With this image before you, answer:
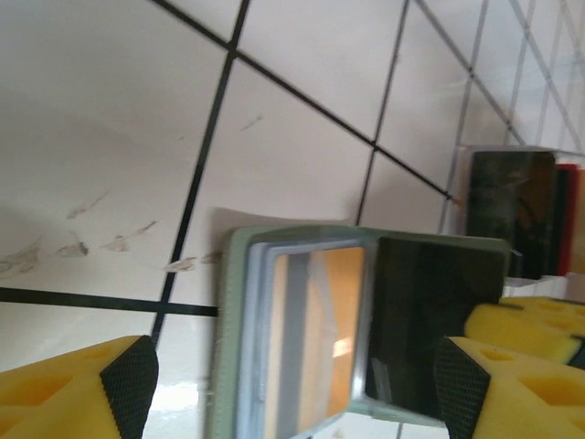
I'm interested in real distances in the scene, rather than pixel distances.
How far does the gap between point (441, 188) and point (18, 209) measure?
25.1 cm

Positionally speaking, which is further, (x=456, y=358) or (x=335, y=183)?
(x=335, y=183)

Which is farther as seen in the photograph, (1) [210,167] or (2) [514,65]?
(2) [514,65]

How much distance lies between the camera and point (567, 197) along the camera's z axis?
28.1 centimetres

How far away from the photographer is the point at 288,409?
160 millimetres

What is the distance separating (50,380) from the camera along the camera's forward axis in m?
0.072

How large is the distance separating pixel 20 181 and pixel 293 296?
10.3cm

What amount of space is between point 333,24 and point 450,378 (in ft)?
0.527

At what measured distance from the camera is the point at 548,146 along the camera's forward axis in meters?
0.451

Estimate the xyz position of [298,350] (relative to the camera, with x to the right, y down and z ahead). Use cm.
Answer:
(0.3, 5.7, 15.9)

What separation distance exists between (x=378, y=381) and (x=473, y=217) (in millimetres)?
157

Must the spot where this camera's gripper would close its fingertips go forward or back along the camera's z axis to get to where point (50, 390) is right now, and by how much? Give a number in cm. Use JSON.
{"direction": "back", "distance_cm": 2.1}

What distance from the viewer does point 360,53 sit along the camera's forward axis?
190 mm

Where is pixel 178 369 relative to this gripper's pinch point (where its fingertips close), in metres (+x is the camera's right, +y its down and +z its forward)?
(-0.044, 0.021, 0.042)

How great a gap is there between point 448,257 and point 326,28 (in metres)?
0.123

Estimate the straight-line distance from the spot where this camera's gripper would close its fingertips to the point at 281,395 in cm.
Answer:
7.5

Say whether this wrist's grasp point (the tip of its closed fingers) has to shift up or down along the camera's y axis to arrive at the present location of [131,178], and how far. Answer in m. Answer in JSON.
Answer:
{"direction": "up", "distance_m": 0.048}

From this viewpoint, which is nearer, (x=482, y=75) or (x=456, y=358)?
(x=456, y=358)

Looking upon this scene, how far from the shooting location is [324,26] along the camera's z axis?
0.559ft

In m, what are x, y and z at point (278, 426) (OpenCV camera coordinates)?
(-0.005, 0.090, 0.157)

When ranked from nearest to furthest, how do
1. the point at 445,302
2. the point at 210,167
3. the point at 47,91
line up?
1. the point at 47,91
2. the point at 210,167
3. the point at 445,302

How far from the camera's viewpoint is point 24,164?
98 millimetres

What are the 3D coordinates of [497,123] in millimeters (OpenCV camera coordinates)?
(189, -89, 327)

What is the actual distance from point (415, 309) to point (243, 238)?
0.094m

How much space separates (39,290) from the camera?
0.340 feet

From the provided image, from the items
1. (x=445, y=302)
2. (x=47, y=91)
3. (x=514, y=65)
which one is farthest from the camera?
(x=514, y=65)

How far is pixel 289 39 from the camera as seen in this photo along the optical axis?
15.7 centimetres
